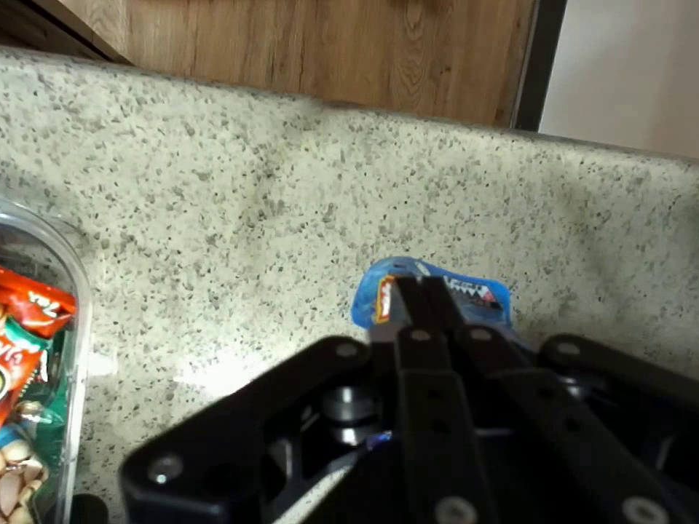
**Tell me the distance from the viewpoint to point [581, 117]. Report lengths in centimeters.**
That's 100.5 centimeters.

**how far is it point [556, 191] to point [205, 174]
Report lengths in centimeters.**
Roughly 23.8 centimeters.

**Which one is closer up, point [205, 174] or point [556, 191]?**
That would be point [205, 174].

**Length of the straight line joining point [581, 117] and point [145, 175]? Report lengths in centimeters.**
It comes to 91.3 centimeters.

**Estimate depth: point [145, 175]. Report lengths in centimeters.**
Close to 30.5 centimeters.

**the depth at point [108, 291]? Report lengths in centimeters.**
It's roughly 31.3 centimeters from the lens.

